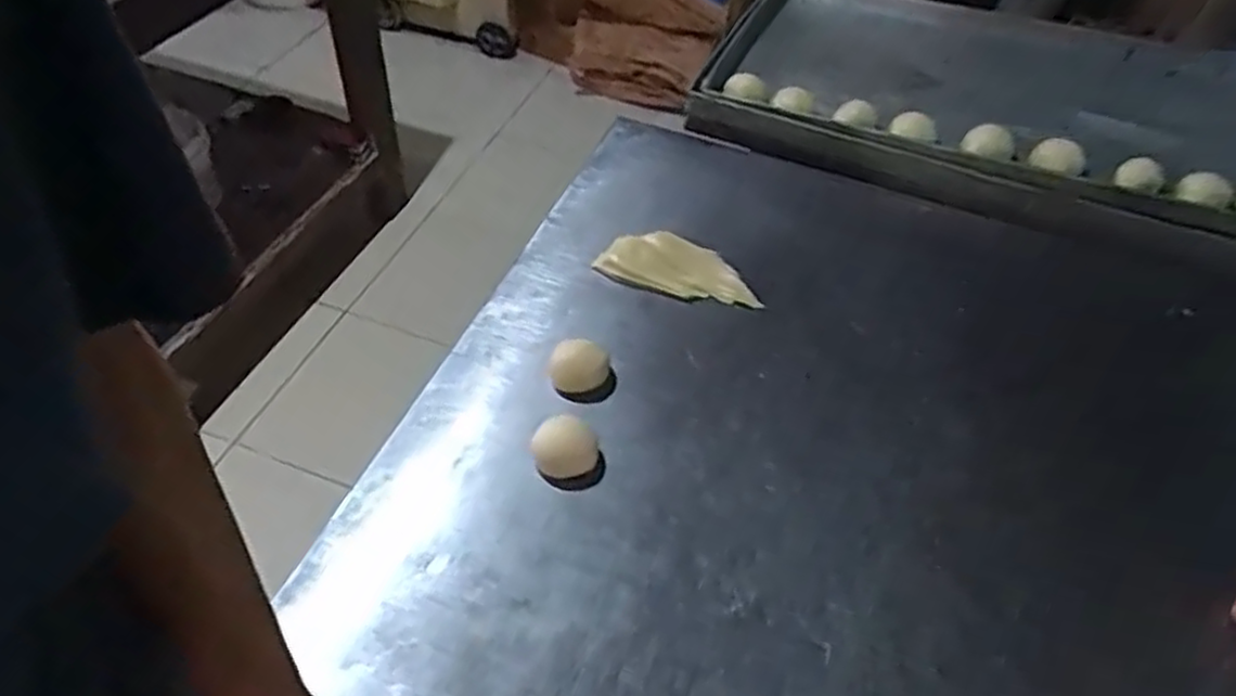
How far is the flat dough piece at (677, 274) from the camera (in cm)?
76.7
